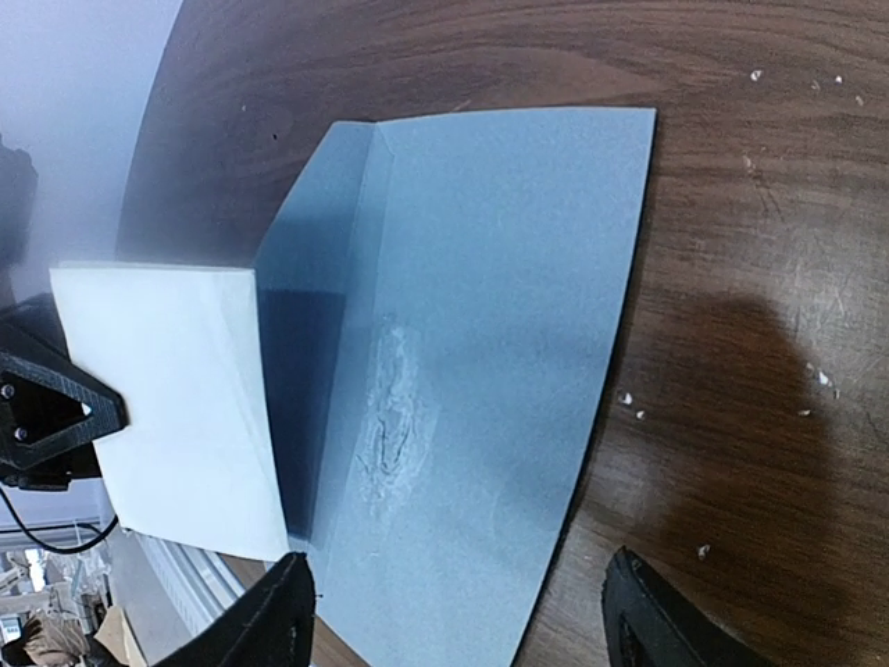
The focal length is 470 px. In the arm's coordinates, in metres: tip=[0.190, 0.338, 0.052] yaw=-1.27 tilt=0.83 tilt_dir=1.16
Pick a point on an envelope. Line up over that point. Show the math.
Envelope: at (472, 307)
Where the gripper would land: (544, 536)
Error right in the image ≈ -0.022 m
Error up in the image ≈ 0.065 m
Image right, in the arm's axes = (cos(yaw), sin(yaw)) = (cos(-1.27), sin(-1.27)) = (0.296, -0.955)
Image up, in the arm's axes = (-sin(yaw), cos(yaw)) = (0.955, 0.296)
Move = error right * image right + error up * image up = -0.022 * (0.296, -0.955) + 0.065 * (0.955, 0.296) = (0.056, 0.040) m
Target = tip + move = (0.190, 0.338) + (0.056, 0.040) = (0.246, 0.378) m
Distance to move = sqrt(0.056^2 + 0.040^2) = 0.069 m
Lined up to begin with (within 0.02 m)? 0.069 >= 0.02, so no
